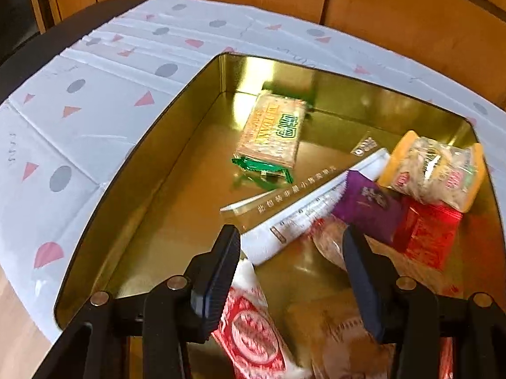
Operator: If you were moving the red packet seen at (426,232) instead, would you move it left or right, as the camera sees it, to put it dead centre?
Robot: left
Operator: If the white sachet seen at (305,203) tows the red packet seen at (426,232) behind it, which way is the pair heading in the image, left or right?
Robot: left
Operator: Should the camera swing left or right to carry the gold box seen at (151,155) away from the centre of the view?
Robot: right
